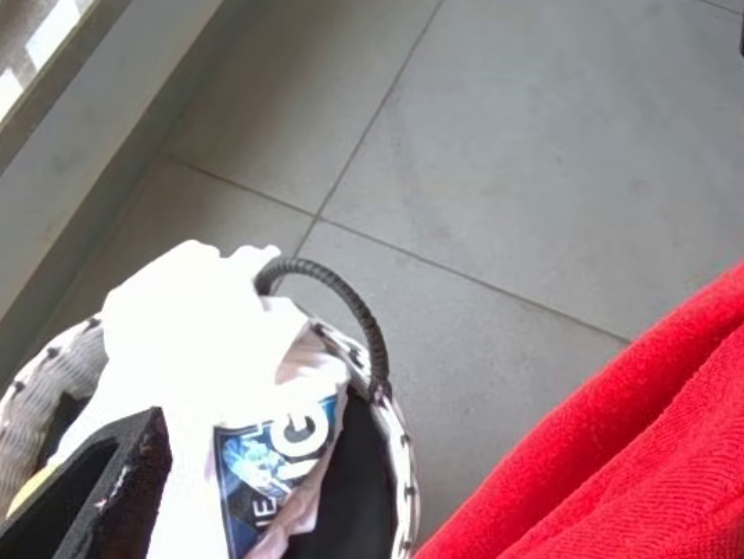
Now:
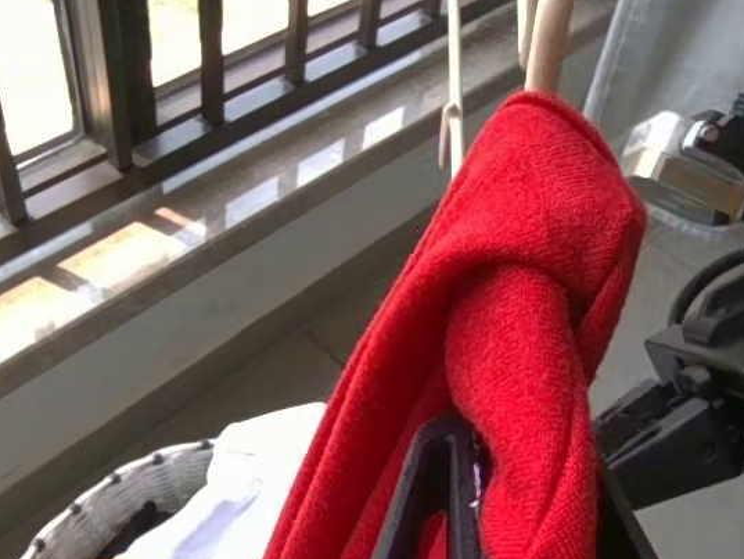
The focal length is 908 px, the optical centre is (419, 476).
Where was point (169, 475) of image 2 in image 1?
[72, 361]
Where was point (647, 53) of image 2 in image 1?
out of view
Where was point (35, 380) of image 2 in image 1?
out of view
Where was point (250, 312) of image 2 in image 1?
[99, 154]
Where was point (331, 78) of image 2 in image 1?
out of view
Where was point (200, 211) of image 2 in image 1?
out of view
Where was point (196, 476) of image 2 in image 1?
[97, 354]
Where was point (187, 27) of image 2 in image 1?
out of view
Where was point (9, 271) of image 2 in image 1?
out of view
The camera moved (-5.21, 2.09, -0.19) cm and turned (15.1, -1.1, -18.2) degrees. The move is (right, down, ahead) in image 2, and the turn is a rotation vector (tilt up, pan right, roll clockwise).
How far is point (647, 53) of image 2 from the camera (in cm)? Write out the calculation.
In image 1: out of view, so can't triangulate
Depth by eye ≈ 83.8 cm
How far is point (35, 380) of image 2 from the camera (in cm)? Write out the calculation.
In image 1: out of view, so can't triangulate
Depth by eye ≈ 95.8 cm
